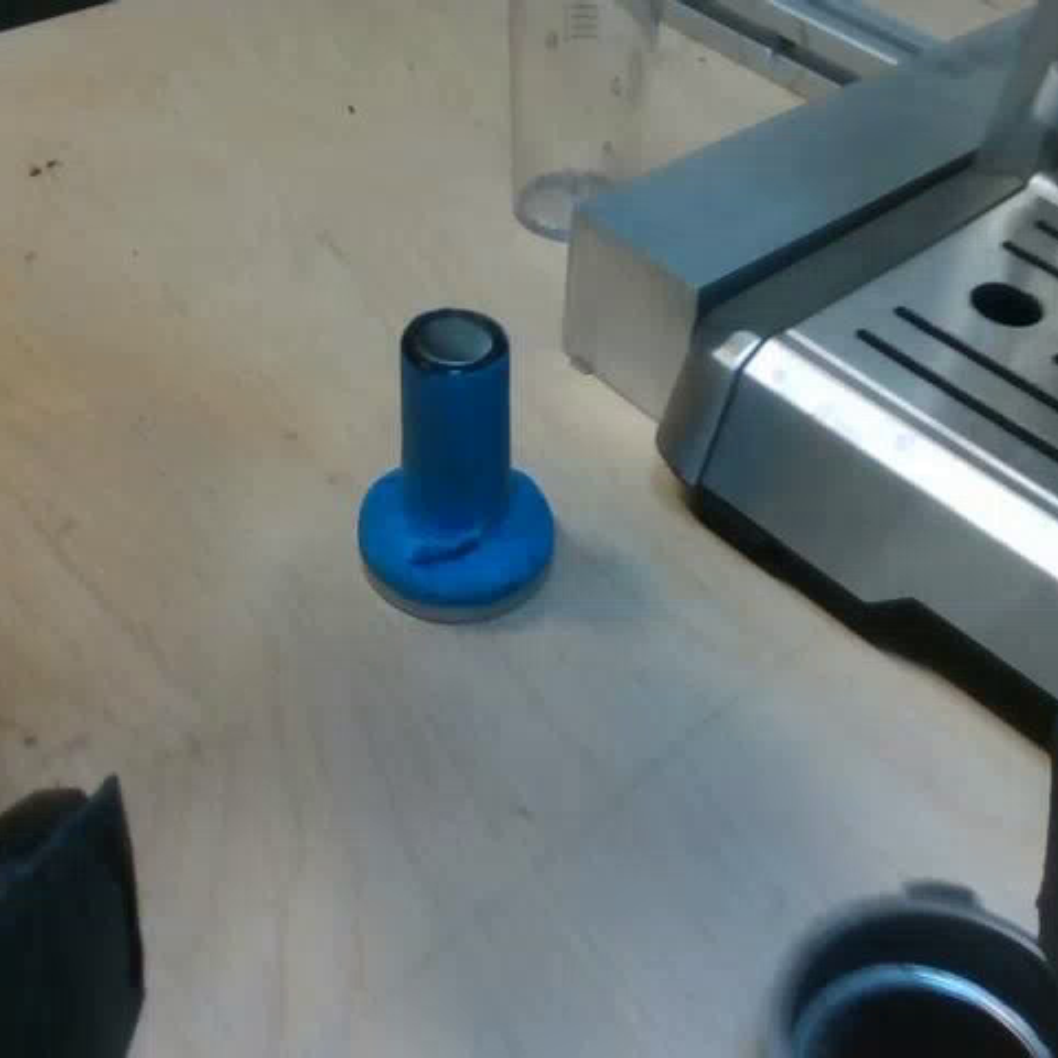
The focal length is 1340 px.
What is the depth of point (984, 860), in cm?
29.9
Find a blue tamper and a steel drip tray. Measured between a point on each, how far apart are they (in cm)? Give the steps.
Blue tamper: pixel (455, 490), depth: about 32.1 cm
Steel drip tray: pixel (986, 419), depth: about 31.7 cm
Difference across the image: about 12.6 cm
Depth difference = 32.1 - 31.7 = 0.4 cm
Total distance = sqrt(difference across the image^2 + depth difference^2) = sqrt(12.6^2 + 0.4^2) = 12.6 cm
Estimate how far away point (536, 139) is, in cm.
43.6
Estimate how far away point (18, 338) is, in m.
0.403
